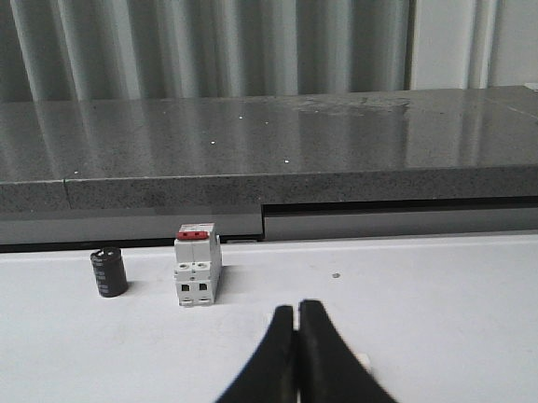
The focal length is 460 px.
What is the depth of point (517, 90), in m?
1.036
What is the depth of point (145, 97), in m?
1.118
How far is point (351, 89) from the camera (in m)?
1.119
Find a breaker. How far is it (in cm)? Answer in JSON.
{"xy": [198, 249], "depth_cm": 46.0}
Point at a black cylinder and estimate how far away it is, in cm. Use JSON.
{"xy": [106, 260], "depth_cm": 46.9}
